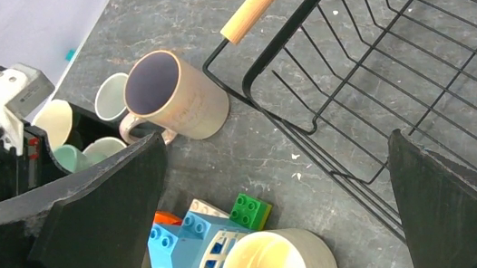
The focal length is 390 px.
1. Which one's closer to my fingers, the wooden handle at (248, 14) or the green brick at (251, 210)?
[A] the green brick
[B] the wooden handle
[B]
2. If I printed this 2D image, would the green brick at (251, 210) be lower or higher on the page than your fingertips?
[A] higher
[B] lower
[B]
